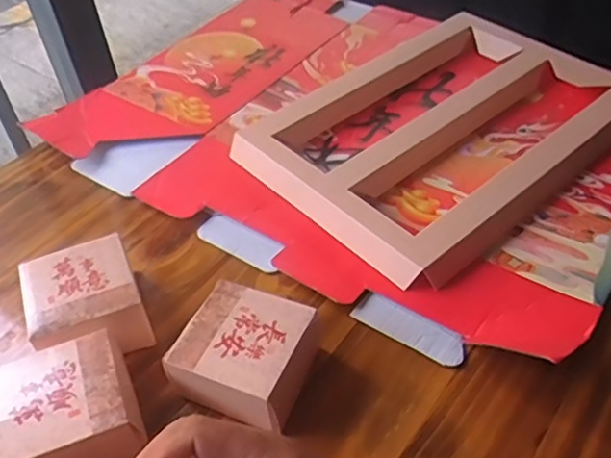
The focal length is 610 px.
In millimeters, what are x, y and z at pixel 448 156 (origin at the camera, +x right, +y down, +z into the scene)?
(155, -78, 658)

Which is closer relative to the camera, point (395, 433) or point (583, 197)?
point (395, 433)

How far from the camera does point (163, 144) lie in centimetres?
70.4

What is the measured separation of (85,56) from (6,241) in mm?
632

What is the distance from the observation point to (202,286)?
55.9 centimetres

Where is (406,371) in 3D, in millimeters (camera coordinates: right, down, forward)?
(81, 114, 480)

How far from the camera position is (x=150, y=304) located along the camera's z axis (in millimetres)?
538

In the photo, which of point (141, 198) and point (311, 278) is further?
point (141, 198)

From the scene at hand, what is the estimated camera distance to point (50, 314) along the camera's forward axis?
1.565 ft

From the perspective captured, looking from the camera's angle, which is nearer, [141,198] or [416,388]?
[416,388]

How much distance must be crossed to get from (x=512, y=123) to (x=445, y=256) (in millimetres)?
242

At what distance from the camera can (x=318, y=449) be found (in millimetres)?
444

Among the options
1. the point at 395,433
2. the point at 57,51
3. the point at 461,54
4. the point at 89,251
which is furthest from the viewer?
the point at 57,51

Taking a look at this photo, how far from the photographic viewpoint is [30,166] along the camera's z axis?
0.691 m

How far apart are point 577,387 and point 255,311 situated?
259 mm

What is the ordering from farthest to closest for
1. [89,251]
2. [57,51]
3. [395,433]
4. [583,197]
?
1. [57,51]
2. [583,197]
3. [89,251]
4. [395,433]

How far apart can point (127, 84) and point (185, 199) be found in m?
0.246

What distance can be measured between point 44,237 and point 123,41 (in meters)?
2.265

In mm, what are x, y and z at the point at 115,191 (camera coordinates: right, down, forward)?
(-202, -39, 655)

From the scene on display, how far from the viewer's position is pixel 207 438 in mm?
316

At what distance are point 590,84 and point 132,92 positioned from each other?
21.84 inches

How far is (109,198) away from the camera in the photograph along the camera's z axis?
25.51 inches

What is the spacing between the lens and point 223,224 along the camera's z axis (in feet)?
1.995
